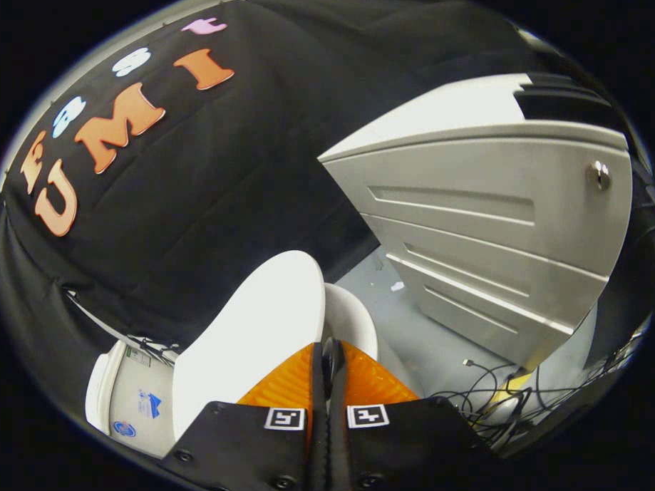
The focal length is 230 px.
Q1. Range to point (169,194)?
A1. 773 mm.

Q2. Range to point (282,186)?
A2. 972 mm.

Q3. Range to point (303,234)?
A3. 1109 mm.

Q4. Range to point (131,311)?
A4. 876 mm.

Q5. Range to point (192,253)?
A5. 911 mm.

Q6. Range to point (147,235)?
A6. 788 mm.

